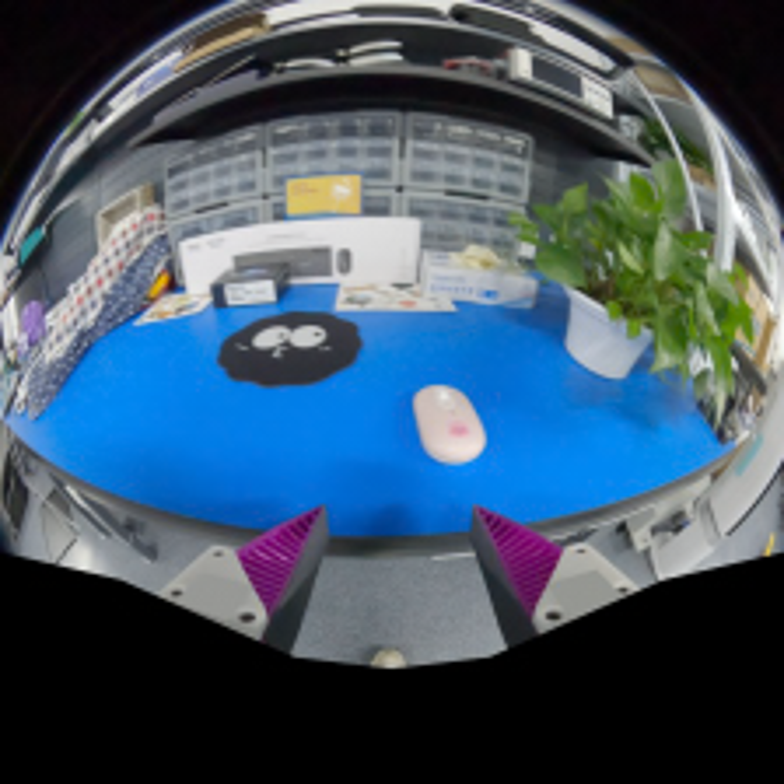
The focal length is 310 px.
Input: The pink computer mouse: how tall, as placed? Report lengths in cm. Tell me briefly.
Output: I'd say 3.2 cm.
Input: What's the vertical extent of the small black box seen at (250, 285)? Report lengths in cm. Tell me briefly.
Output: Its top is 5.4 cm up.
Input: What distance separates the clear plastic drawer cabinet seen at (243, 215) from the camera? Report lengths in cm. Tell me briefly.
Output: Estimated at 54.0 cm.
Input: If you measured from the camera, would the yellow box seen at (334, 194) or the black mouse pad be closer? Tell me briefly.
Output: Looks like the black mouse pad.
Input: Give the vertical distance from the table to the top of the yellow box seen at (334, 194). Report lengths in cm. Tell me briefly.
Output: Its top is 21.9 cm up.
